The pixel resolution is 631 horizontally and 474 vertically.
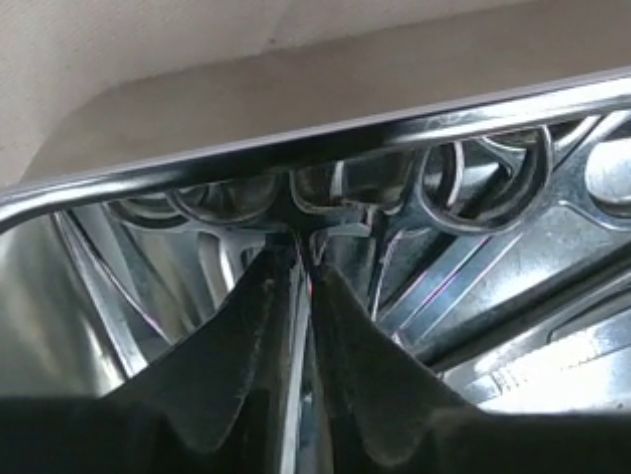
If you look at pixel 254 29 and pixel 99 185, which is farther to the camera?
pixel 254 29

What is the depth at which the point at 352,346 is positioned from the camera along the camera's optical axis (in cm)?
10.1

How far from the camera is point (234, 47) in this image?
12.9 cm

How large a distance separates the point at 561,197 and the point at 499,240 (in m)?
0.014

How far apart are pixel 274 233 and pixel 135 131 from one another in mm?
42

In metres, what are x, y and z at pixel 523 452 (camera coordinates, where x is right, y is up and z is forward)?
(0.009, -0.009, 0.034)

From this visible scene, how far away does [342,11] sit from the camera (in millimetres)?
126

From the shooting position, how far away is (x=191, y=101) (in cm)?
11.7

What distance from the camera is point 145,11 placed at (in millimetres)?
125

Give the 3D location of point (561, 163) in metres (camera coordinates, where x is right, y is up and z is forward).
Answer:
(0.044, 0.013, 0.139)

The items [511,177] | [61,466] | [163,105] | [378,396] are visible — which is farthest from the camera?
[511,177]

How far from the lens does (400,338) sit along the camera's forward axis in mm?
164

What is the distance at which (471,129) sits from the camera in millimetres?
92

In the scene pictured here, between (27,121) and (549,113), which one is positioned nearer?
(549,113)

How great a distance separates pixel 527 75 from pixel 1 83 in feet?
0.290

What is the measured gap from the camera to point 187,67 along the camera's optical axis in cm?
13.1

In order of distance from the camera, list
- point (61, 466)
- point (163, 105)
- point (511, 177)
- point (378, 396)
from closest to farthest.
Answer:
point (61, 466)
point (378, 396)
point (163, 105)
point (511, 177)

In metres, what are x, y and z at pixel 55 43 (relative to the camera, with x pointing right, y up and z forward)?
(-0.043, 0.032, 0.128)

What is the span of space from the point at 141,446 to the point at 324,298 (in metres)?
0.085

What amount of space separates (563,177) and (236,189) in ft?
0.193

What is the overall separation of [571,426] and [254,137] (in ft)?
0.211

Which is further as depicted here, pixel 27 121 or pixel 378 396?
pixel 27 121

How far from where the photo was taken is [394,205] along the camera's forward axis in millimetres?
142
